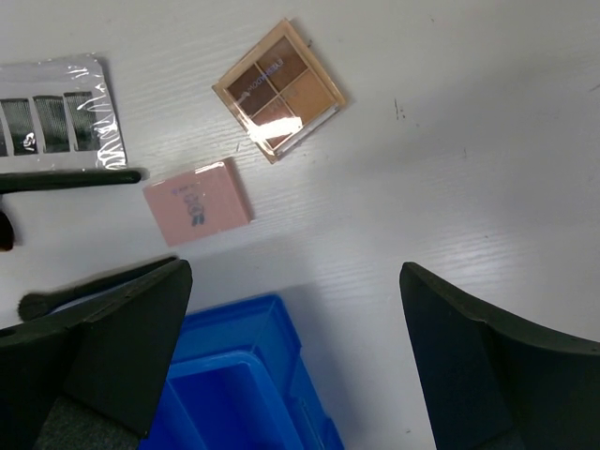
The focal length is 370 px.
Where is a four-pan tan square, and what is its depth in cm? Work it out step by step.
Location: (277, 91)
Opposite edges: (248, 53), (310, 130)
Size in pixels = √((310 − 248)² + (130 − 53)²) = 99 px
Real size ≈ 6.6 cm
Distance = focal length × real size ÷ size in pixels = 370 × 6.6 ÷ 99 = 24.7 cm
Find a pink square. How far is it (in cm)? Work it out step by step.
Location: (199, 203)
Opposite edges: (187, 173), (207, 235)
Size in pixels = √((207 − 187)² + (235 − 173)²) = 65 px
Real size ≈ 5.0 cm
Distance = focal length × real size ÷ size in pixels = 370 × 5.0 ÷ 65 = 28.5 cm
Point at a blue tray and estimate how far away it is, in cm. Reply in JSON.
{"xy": [238, 391], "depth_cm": 33.9}
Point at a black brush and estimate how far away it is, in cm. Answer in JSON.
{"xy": [36, 305], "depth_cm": 34.0}
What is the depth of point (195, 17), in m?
0.248
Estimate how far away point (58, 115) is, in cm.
28.4
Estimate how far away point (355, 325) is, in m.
0.304
